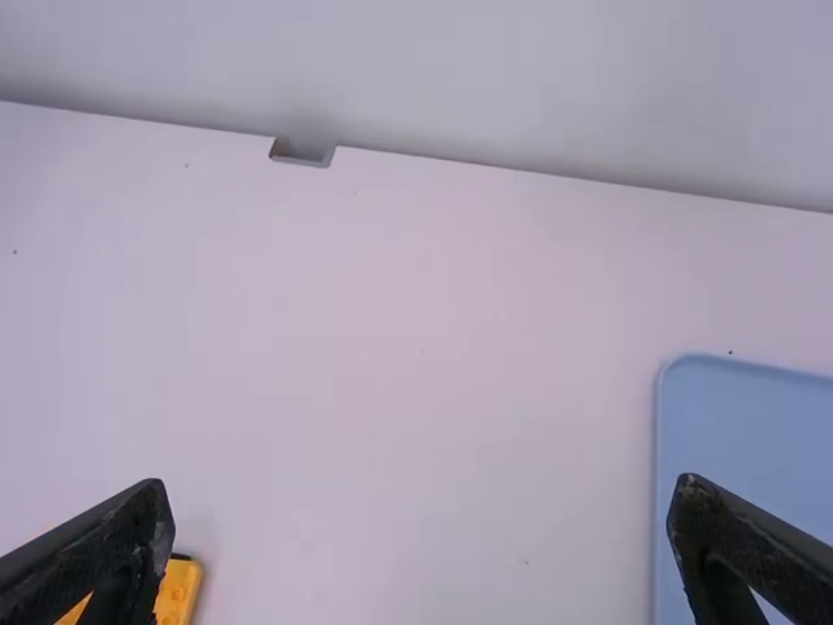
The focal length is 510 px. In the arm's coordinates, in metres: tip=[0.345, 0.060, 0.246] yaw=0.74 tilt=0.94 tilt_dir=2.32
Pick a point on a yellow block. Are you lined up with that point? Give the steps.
Yellow block: at (184, 573)
Spot straight below the gripper: (431, 565)
Error right in the image ≈ -0.160 m
Error up in the image ≈ -0.006 m
Image right, in the arm's axes = (cos(yaw), sin(yaw)) = (cos(0.74), sin(0.74)) = (0.738, 0.674)
Image up, in the arm's axes = (-sin(yaw), cos(yaw)) = (-0.674, 0.738)
Move = error right × image right + error up × image up = -0.160 × (0.738, 0.674) + (-0.006) × (-0.674, 0.738) = (-0.114, -0.112) m
Target = tip + move = (0.345, 0.060) + (-0.114, -0.112) = (0.231, -0.052) m
Distance to move = √((-0.114)² + (-0.112)²) = 0.160 m
Lined up (within 0.02 m)? 0.160 ≥ 0.02, so no
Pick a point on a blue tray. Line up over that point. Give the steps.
Blue tray: at (747, 426)
Spot straight below the gripper: (431, 565)
Error right in the image ≈ 0.240 m
Error up in the image ≈ 0.092 m
Image right, in the arm's axes = (cos(yaw), sin(yaw)) = (cos(0.74), sin(0.74)) = (0.738, 0.674)
Image up, in the arm's axes = (-sin(yaw), cos(yaw)) = (-0.674, 0.738)
Move = error right × image right + error up × image up = 0.240 × (0.738, 0.674) + 0.092 × (-0.674, 0.738) = (0.115, 0.230) m
Target = tip + move = (0.345, 0.060) + (0.115, 0.230) = (0.460, 0.290) m
Distance to move = √(0.115² + 0.230²) = 0.257 m
Lined up before the move (within 0.02 m)? 0.257 ≥ 0.02, so no
